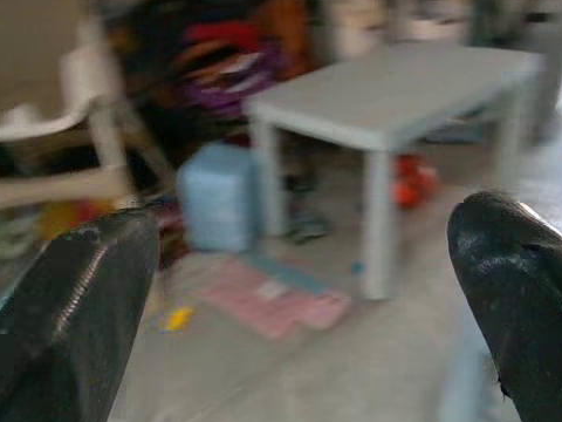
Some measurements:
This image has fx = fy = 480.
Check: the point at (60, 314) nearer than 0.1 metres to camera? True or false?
true
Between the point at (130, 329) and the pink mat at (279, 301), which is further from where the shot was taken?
the pink mat at (279, 301)
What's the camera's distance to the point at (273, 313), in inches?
about 47.3 inches
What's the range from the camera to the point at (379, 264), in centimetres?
about 112.5 centimetres
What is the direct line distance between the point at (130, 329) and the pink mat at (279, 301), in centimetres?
about 116.4 centimetres
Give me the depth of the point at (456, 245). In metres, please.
about 0.103 metres
